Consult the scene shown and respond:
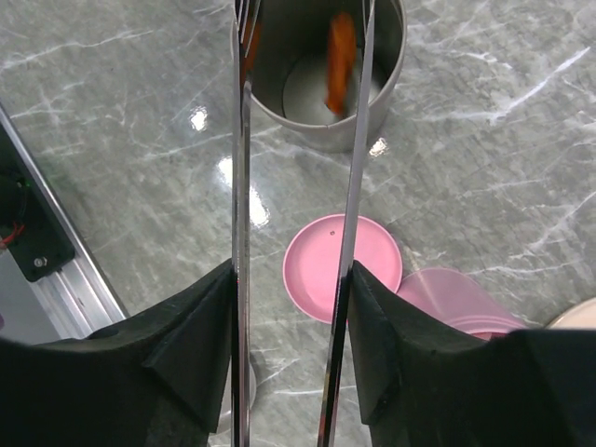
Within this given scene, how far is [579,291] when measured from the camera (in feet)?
1.124

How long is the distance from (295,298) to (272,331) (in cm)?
6.3

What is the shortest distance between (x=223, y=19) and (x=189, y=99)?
3.47 inches

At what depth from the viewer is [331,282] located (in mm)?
372

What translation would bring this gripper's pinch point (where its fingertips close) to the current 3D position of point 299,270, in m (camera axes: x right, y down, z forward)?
(0.000, 0.030, 0.218)

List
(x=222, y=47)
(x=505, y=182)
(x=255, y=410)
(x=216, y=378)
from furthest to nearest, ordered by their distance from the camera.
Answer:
(x=255, y=410) > (x=222, y=47) > (x=505, y=182) > (x=216, y=378)

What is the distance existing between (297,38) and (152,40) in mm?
175

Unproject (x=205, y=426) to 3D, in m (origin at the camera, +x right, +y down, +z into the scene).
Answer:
(-0.027, 0.055, 0.098)

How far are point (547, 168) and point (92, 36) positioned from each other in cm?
48.8

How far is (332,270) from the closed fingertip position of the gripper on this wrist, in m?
0.226

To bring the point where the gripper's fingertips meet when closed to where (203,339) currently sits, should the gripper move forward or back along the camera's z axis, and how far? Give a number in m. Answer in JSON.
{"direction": "back", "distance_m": 0.053}

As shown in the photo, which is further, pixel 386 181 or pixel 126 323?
pixel 386 181

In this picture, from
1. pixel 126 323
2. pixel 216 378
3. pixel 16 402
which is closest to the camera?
pixel 16 402

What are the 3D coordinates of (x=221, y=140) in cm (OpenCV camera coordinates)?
(-8.8, -8.6, 38.5)

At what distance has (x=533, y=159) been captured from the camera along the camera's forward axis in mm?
339

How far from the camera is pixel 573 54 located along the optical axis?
1.069ft

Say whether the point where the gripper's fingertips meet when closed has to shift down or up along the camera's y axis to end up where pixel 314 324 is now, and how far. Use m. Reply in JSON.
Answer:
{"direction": "down", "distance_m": 0.090}

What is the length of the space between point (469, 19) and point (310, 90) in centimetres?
16.1

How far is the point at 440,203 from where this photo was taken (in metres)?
0.355

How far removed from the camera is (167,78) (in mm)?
389

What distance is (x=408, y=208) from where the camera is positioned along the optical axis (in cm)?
36.1

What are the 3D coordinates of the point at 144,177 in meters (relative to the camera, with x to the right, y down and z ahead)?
(-0.177, -0.049, 0.403)

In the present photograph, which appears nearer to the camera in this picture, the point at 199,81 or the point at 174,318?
the point at 174,318

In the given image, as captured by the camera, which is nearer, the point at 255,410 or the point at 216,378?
the point at 216,378

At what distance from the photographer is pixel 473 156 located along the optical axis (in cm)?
34.7

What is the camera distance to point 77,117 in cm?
41.0

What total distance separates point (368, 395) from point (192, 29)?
399 millimetres
